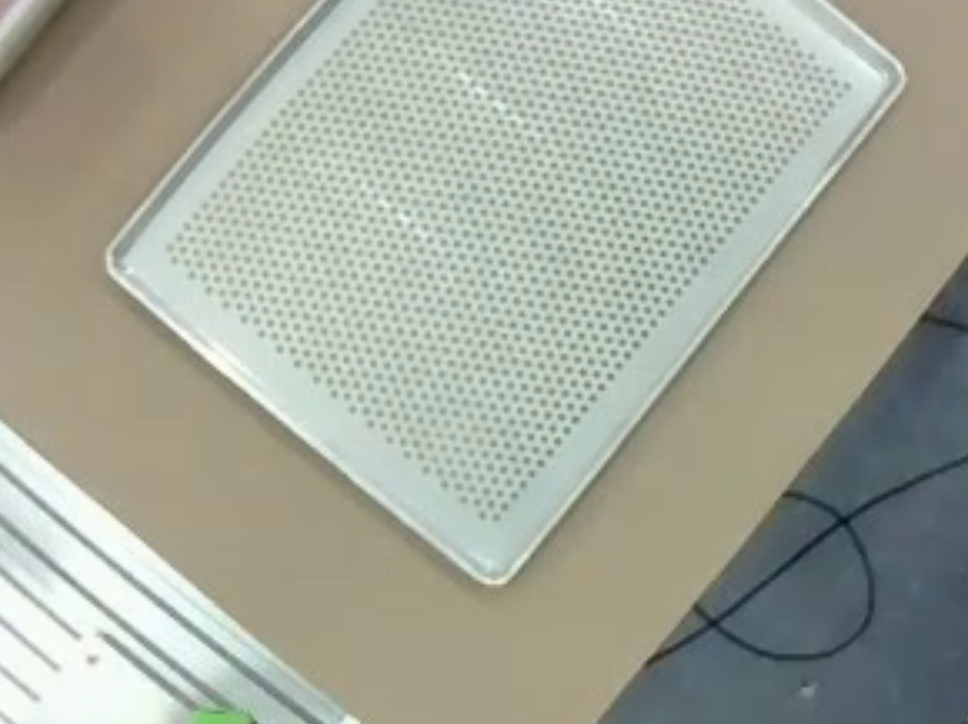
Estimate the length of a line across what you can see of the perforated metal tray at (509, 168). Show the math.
Actual size ≈ 31.0 cm
Opposite edges: (310, 14), (706, 335)
Apparent size = √((706 − 310)² + (335 − 14)²) = 510 px
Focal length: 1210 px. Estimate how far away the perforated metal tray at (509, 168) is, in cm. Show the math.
Depth = focal length × actual size / apparent size = 1210 × 31.0 / 510 = 73.5 cm
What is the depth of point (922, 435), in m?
1.65
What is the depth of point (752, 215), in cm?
71.7
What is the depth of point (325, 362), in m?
0.69
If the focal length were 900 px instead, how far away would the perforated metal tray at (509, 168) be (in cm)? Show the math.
Depth = focal length × actual size / apparent size = 900 × 31.0 / 510 = 54.7 cm
